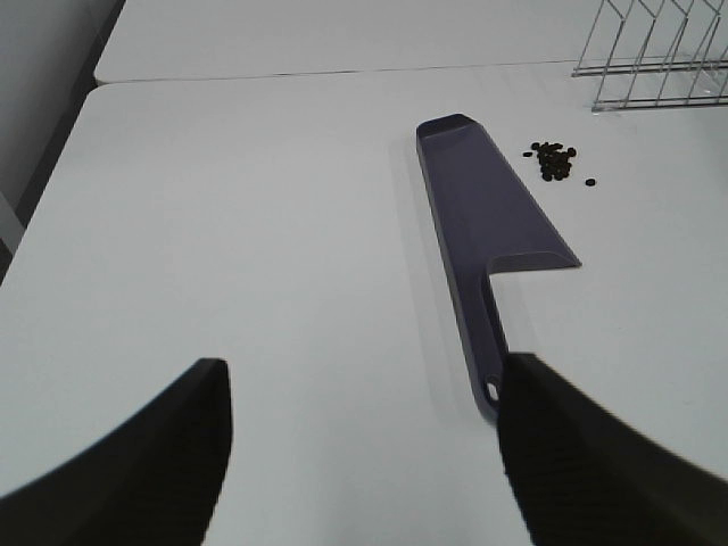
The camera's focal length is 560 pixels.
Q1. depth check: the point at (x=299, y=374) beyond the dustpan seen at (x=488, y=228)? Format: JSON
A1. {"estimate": false}

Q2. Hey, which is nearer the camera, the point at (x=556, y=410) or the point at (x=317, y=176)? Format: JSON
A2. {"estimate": "point at (x=556, y=410)"}

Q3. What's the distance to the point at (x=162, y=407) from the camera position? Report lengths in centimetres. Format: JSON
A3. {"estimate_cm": 9.4}

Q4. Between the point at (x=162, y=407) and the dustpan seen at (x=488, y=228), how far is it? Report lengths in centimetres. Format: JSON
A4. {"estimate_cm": 44.5}

